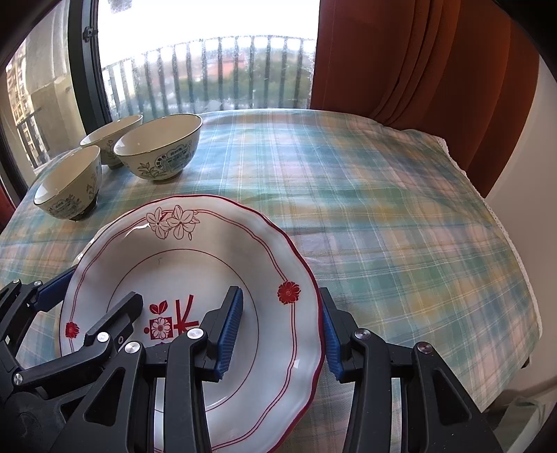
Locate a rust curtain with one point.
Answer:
(417, 70)

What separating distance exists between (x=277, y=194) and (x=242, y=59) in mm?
486

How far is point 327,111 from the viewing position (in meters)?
0.417

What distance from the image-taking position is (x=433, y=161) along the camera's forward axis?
37.4 cm

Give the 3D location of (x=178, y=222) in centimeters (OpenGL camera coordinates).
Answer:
(-6.8, 1.1, -13.7)

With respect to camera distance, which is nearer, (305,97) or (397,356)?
(397,356)

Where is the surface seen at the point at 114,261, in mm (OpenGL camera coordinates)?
(-118, -16, -122)

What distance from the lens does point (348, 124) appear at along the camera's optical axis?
408 mm

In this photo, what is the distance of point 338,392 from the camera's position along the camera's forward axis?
0.126 metres

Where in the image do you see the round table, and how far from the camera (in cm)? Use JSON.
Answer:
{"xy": [400, 216], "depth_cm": 24.5}

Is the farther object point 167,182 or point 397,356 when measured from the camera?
point 167,182

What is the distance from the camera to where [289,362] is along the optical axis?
0.088 m

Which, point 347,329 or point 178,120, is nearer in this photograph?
point 347,329

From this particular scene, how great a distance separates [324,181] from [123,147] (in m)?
0.280

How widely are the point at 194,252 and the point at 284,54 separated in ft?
1.967

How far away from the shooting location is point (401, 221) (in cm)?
24.0

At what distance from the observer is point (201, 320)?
0.390ft

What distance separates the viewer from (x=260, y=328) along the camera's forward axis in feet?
0.354

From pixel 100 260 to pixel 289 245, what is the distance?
0.135 m
